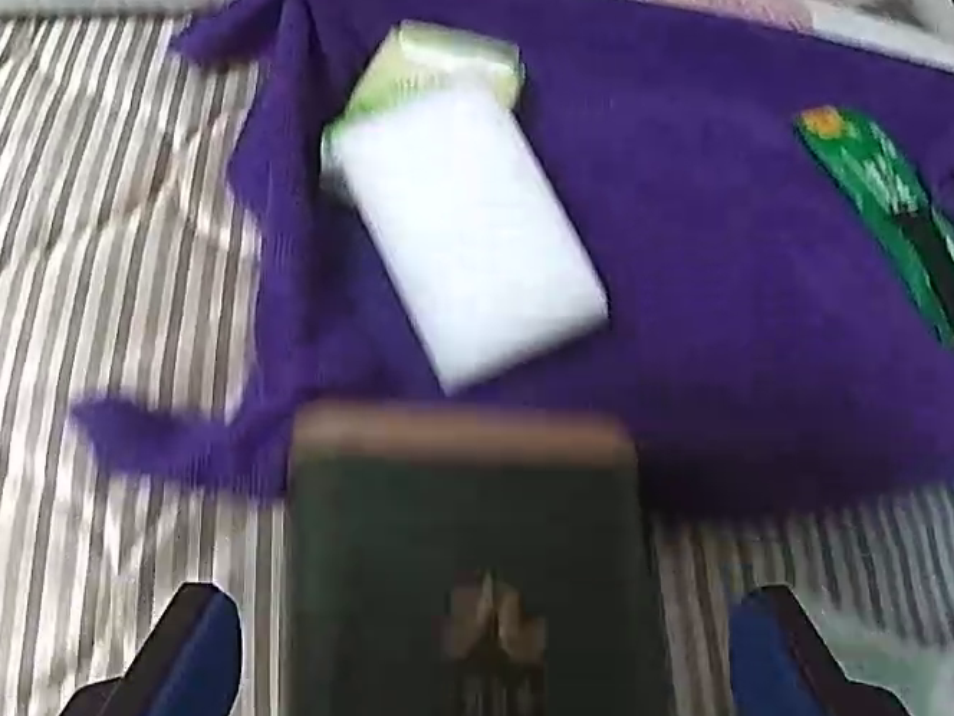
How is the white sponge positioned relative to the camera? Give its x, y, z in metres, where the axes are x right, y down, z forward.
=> [-0.004, -0.037, 0.236]
